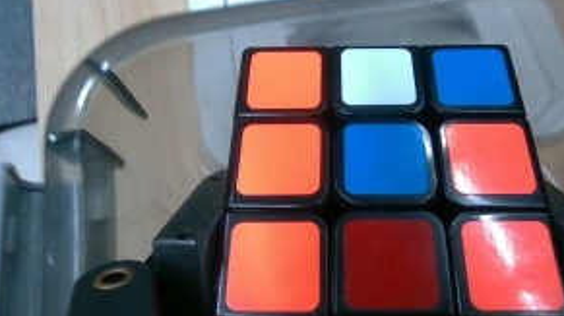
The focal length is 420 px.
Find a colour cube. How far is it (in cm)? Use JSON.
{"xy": [390, 251], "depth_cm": 7.1}
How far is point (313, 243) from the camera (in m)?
0.072
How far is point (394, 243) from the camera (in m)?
0.072
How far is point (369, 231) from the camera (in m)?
0.073
